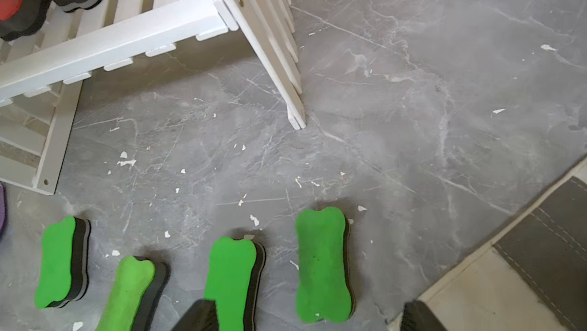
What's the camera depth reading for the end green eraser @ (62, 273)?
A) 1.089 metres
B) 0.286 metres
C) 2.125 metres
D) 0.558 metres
B)
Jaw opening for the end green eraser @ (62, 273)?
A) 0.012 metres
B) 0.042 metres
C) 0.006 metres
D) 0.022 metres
B)
